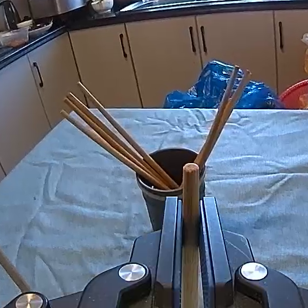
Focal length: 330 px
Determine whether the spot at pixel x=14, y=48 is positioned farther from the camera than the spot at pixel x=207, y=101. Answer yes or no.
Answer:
yes
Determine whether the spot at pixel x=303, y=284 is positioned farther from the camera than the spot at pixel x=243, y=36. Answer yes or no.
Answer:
no
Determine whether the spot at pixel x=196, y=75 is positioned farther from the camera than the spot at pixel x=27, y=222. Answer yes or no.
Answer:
yes
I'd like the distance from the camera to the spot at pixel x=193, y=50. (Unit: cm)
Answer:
About 153 centimetres.
